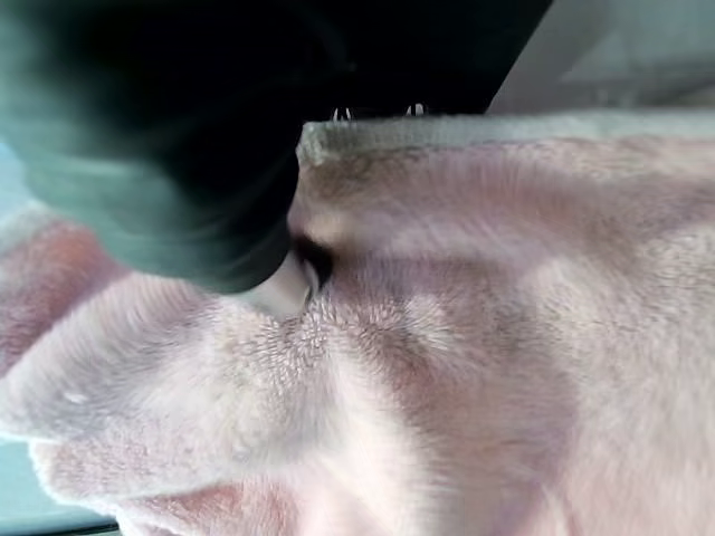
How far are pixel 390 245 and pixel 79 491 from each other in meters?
0.128

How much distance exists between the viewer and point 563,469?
0.118 metres

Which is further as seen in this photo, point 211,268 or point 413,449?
point 413,449

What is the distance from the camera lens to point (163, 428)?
113mm

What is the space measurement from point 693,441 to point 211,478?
0.155 meters

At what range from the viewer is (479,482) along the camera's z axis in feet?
0.373

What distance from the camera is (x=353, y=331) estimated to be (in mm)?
102

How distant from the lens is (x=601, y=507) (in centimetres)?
11.6

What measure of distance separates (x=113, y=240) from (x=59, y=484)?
10.2 cm

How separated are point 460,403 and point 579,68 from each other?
124 millimetres

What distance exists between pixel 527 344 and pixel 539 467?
1.77 inches

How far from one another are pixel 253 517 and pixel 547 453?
4.01 inches

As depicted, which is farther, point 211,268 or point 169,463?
point 169,463

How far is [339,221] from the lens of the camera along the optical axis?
3.91 inches

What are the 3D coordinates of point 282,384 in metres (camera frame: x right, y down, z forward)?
(-0.017, 0.030, 0.107)

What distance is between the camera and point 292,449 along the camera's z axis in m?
0.114

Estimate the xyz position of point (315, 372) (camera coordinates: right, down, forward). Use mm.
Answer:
(-7, 26, 106)

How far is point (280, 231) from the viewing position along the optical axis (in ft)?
0.273

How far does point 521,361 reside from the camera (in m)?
0.109

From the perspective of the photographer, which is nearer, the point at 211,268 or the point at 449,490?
the point at 211,268

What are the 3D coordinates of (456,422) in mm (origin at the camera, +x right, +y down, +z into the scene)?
(36, 43, 110)
